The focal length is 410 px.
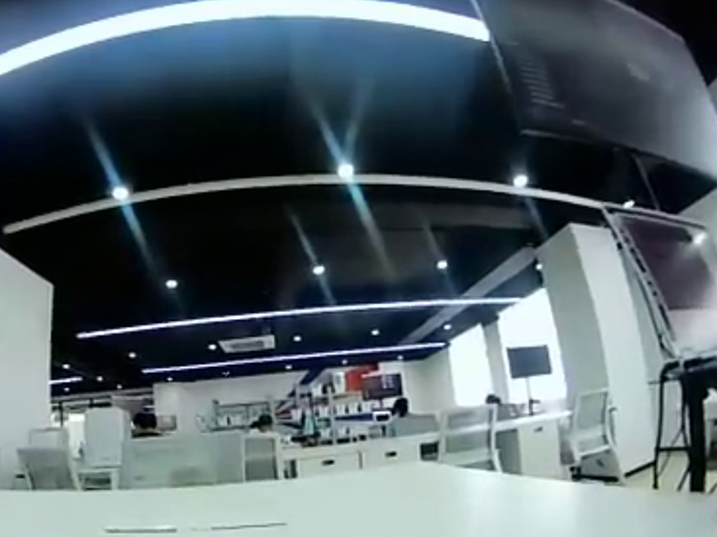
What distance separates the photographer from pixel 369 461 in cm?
230.5

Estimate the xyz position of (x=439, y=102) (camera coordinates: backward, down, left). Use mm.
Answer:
(-2701, -1170, -605)

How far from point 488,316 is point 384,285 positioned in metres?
1.754

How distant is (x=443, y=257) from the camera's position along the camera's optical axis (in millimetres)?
4789

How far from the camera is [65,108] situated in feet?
6.317

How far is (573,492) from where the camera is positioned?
17.81 inches

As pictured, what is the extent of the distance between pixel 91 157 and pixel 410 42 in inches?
85.71

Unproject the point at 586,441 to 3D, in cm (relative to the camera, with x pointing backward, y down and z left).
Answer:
(-264.5, 115.8, -183.6)

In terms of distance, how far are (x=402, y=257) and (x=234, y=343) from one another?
7.418ft

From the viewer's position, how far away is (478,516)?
16.92 inches

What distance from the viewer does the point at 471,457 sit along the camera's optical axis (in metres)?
2.445

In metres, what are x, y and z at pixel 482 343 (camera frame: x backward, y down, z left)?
(-5.688, 0.986, -1.806)

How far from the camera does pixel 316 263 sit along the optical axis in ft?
14.509

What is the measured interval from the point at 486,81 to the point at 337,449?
260.5cm

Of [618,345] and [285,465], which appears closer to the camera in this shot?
[285,465]

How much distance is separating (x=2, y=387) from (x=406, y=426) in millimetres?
3535

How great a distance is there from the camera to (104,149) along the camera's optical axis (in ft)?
7.701

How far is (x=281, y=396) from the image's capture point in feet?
15.828

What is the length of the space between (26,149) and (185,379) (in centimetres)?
349.8

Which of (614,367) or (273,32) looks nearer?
(273,32)

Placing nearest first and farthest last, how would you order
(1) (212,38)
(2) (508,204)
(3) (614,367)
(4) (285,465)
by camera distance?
(1) (212,38), (4) (285,465), (3) (614,367), (2) (508,204)

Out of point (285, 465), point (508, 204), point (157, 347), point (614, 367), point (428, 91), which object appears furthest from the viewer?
point (157, 347)

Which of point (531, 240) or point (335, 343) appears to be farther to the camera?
point (335, 343)
